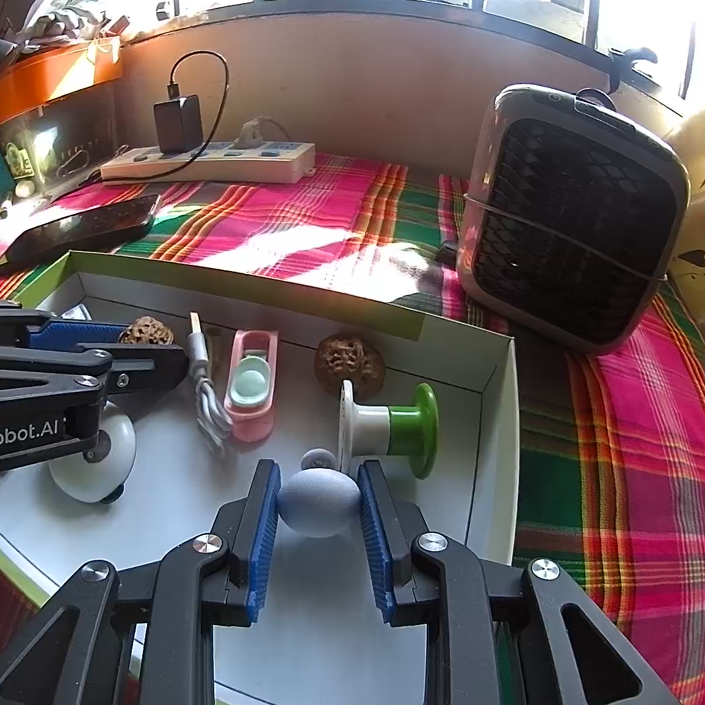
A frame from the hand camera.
Query: please estimate depth for the walnut near <342, 357>
I need it in metres.
Result: 0.140 m
Query: Need to know how long the pink clip is before moving on. I need it in metres.
Result: 0.045 m
Query: gripper aperture needed for the pink clip? I need it in metres.
Result: 0.017 m
